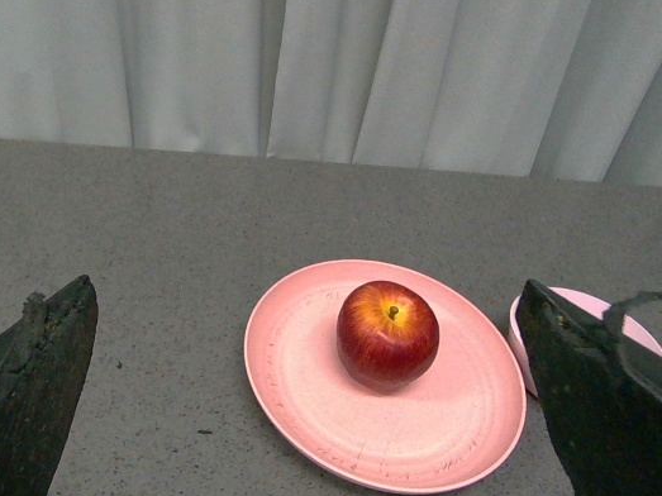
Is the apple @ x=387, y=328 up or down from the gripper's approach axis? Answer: It's down.
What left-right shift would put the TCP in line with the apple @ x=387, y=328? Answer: Maybe 8.9 cm to the right.
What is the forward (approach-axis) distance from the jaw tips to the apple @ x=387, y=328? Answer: 20.2 cm forward.
